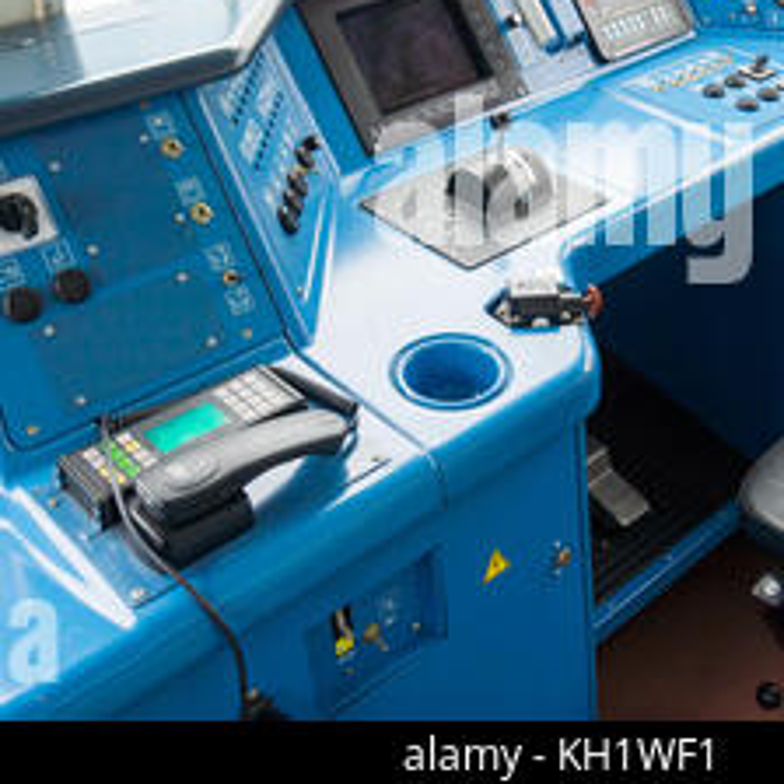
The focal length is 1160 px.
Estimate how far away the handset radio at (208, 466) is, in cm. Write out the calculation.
Edge pixels: (101, 528), (337, 392)
True size ≈ 27.3 cm
Size in pixels = √((337 - 101)² + (528 - 392)²) = 272 px
Depth = focal length × true size / size in pixels = 1160 × 27.3 / 272 = 116.4 cm
